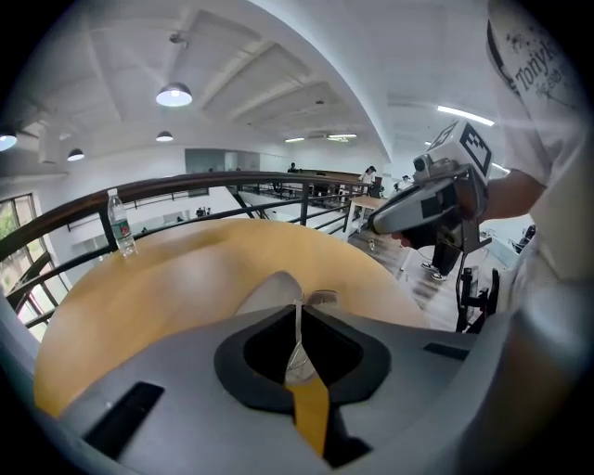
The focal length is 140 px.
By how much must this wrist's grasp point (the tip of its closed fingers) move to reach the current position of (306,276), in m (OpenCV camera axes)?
(0.016, 0.047, 0.232)

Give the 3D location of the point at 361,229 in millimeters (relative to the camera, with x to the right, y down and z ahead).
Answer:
(1379, -138, 2854)

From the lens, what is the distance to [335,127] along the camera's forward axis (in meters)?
4.279

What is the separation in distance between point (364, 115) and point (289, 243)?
8.412 feet

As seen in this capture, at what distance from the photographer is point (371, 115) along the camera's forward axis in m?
1.794

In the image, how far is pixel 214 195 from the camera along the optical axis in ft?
15.633

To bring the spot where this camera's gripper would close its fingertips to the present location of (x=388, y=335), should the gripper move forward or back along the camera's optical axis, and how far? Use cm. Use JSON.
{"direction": "back", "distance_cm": 5.9}

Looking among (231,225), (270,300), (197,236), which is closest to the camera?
(270,300)

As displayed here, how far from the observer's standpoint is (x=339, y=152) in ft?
16.736

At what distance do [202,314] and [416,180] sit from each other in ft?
1.352

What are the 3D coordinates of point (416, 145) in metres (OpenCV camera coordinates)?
(4.110, -3.149, 3.456)

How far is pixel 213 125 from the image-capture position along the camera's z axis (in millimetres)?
3808

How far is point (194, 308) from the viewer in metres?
0.212

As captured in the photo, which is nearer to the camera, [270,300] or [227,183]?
[270,300]

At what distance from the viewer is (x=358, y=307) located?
0.261 meters

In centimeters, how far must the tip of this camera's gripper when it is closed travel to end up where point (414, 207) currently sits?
14.0

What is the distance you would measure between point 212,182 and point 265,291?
64.0 cm

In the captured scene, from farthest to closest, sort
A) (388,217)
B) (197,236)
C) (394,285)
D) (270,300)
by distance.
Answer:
(197,236) → (394,285) → (270,300) → (388,217)

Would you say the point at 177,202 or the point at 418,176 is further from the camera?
the point at 177,202

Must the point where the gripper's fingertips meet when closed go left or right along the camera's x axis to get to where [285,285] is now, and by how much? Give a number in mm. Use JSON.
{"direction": "left", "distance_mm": 31}

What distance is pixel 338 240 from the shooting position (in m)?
0.541

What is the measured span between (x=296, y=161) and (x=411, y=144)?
460.7cm

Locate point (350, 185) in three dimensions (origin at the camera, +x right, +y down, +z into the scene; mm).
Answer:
(815, -785, 2010)

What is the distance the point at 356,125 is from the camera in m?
3.814

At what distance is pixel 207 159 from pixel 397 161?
6982mm

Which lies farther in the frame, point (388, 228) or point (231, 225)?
point (231, 225)

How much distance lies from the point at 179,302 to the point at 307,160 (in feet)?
21.101
